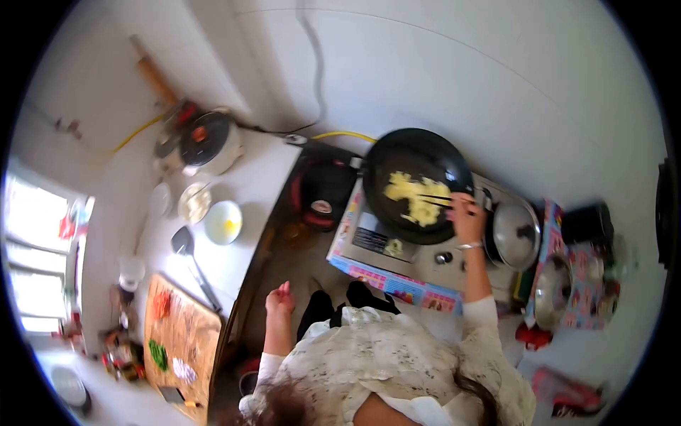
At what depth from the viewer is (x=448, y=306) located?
0.705 meters

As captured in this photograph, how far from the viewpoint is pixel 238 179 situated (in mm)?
728

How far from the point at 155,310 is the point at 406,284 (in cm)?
98.6

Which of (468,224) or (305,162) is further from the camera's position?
(305,162)

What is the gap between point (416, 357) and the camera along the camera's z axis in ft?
0.699

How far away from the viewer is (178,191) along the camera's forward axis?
70.9cm

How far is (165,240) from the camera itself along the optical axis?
0.659 m

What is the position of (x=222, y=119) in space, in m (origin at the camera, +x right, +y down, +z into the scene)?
(-0.409, -0.329, 0.638)

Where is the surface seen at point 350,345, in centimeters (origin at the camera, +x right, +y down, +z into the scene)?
(1.5, 18.2, 26.3)

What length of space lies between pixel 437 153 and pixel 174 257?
977 millimetres

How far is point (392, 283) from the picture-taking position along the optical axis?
73.3 cm

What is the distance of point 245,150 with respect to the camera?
74.3 cm

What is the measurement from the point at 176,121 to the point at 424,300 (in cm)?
114.3

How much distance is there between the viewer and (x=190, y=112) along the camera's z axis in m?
0.617

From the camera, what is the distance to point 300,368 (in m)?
0.214

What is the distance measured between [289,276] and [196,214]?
713 mm

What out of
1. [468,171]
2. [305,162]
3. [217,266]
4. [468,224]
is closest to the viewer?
[468,224]

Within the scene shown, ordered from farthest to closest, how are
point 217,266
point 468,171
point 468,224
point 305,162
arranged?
point 305,162
point 217,266
point 468,171
point 468,224

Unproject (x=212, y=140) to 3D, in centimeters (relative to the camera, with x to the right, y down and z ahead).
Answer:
(-44.3, -25.5, 64.2)

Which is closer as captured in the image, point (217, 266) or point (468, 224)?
point (468, 224)

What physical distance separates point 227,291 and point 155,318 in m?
0.402

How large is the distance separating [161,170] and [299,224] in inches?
29.42

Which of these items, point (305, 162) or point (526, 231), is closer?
point (526, 231)
